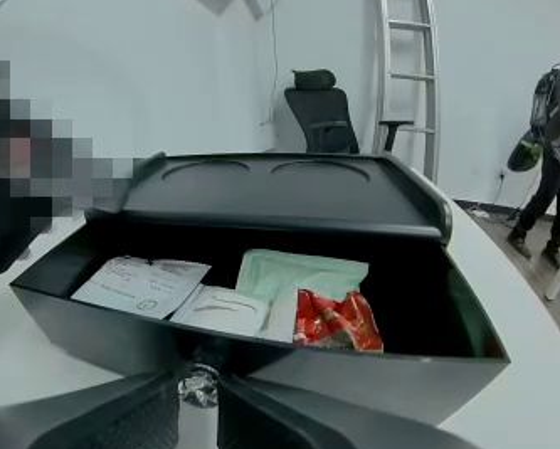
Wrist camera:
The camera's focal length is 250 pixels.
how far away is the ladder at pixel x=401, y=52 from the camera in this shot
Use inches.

Roughly 69.3 in from the viewpoint.

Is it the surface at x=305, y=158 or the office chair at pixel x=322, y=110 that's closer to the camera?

Going with the surface at x=305, y=158.

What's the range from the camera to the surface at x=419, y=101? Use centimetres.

Roughly 190.5 cm from the viewpoint.

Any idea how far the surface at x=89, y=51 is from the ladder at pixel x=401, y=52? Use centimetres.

Roughly 213.2 cm.

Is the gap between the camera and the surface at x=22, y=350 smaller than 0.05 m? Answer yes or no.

no

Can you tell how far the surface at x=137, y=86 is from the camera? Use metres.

It's roughly 0.514 m from the lens.

